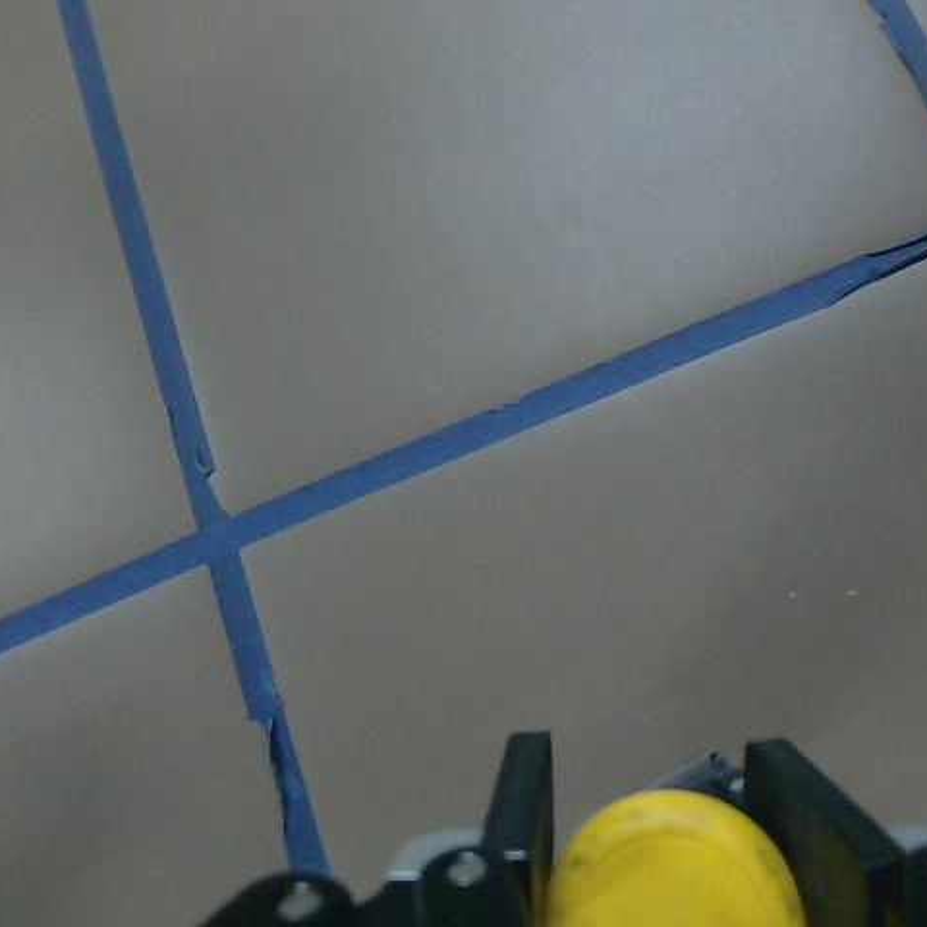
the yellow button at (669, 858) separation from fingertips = 1.3 in
